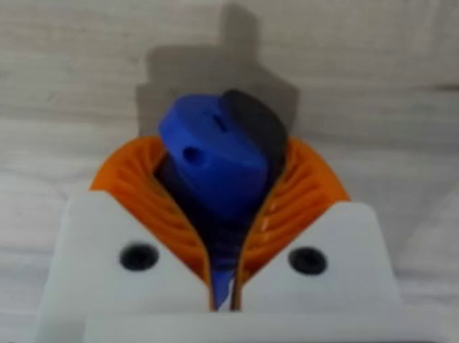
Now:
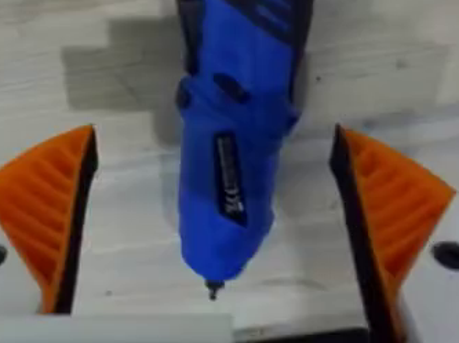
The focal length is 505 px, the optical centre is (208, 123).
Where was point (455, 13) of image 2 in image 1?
[402, 201]
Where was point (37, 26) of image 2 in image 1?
out of view
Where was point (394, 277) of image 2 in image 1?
on the gripper
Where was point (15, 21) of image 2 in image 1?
out of view
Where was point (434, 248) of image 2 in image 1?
on the gripper
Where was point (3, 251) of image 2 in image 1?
on the gripper
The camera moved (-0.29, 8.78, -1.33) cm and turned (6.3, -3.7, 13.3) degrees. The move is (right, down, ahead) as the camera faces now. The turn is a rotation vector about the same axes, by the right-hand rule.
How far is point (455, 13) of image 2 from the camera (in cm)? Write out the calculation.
Match in image 1: (402, 201)
Lens distortion: small
With the camera's turn undone = (402, 201) rotated by (-6.3, 3.7, -13.3) degrees = (464, 208)
Disparity in y = 208 − 13 = 195 px
Pixels from centre = 208 − 123 = 85 px
Depth = (focal length × move down − pixels from centre × move ahead) ÷ disparity = (505 × 8.78 − 85 × (-1.33)) ÷ 195 = (4433.9 − (-113.05)) ÷ 195 = 4546.95 ÷ 195 = 23.3 cm
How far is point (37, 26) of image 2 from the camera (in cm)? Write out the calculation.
Match in image 1: out of view, so can't triangulate
Depth ≈ 22.6 cm
